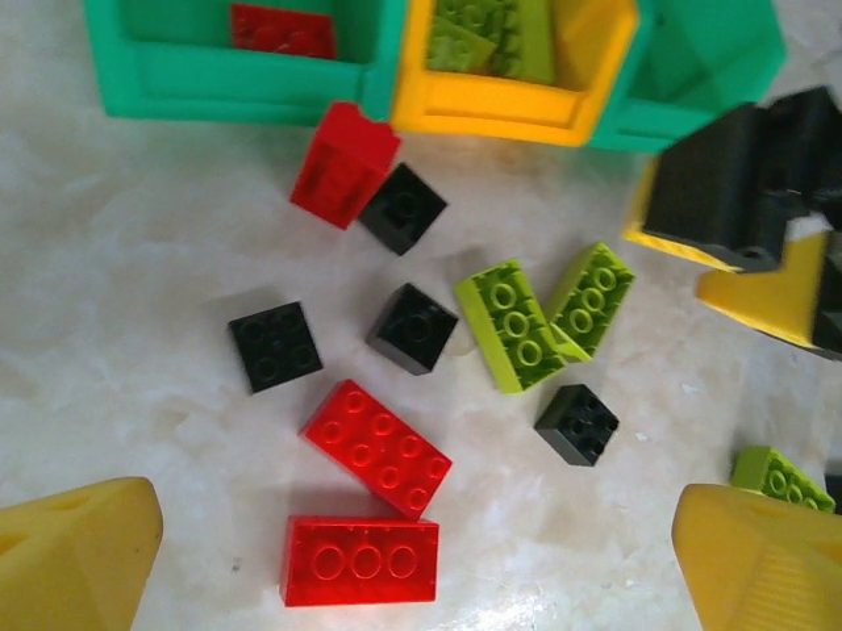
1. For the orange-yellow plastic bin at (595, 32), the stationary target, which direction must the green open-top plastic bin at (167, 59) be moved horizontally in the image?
right
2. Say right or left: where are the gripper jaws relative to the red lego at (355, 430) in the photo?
right
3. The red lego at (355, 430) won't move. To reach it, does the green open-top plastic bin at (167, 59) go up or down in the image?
down
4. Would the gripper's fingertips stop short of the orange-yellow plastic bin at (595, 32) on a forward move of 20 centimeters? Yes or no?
yes
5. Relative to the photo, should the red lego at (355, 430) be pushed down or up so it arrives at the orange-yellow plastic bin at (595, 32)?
up
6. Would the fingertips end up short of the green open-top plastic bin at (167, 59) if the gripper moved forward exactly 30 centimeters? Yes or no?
no
